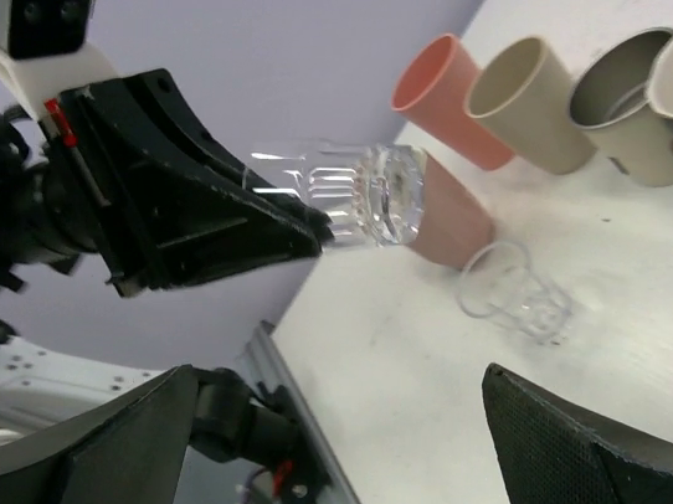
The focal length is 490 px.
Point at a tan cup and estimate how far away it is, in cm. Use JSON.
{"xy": [518, 98], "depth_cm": 37.2}
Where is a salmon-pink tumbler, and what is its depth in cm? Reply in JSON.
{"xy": [429, 94], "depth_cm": 44.7}
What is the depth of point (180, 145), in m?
0.24
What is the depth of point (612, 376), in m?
0.32
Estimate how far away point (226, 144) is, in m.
0.72
